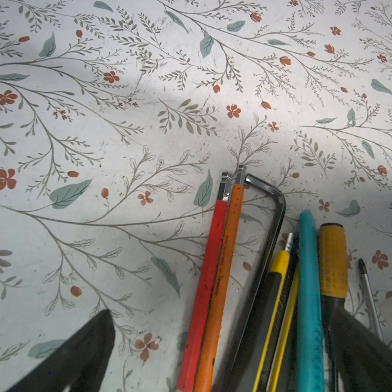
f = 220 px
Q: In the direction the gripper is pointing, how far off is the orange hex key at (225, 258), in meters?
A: 0.075 m.
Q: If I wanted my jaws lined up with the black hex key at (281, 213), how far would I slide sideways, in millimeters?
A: Right: 56 mm.
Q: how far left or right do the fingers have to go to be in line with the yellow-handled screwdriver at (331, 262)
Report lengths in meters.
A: Right: 0.092 m.
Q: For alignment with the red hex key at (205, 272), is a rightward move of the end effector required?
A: No.
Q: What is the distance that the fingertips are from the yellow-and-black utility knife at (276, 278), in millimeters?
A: 89 mm.
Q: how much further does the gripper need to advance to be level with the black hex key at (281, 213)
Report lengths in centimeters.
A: 11.2 cm.
